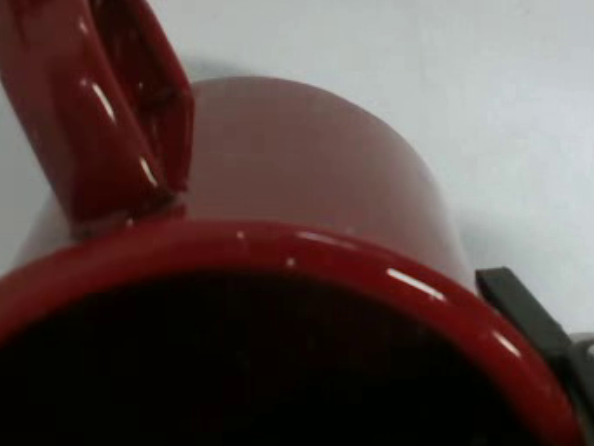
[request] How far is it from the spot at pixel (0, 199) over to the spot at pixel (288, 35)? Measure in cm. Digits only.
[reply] 7.8
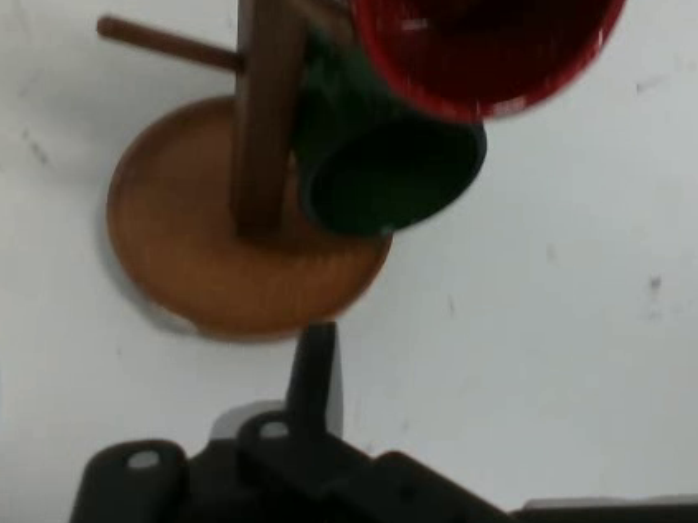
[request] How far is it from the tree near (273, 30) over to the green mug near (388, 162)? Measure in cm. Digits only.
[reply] 11.9
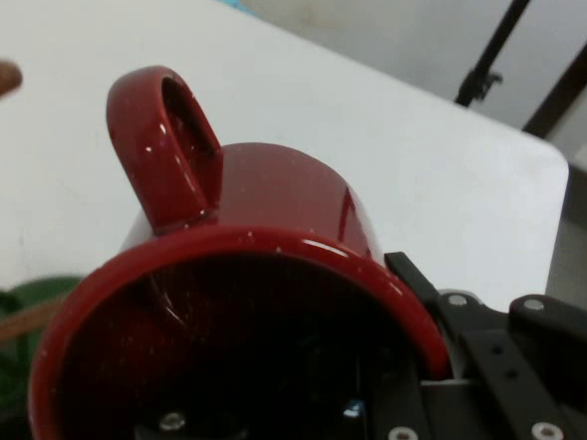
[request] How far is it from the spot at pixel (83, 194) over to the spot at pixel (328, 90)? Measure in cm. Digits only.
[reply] 26.3
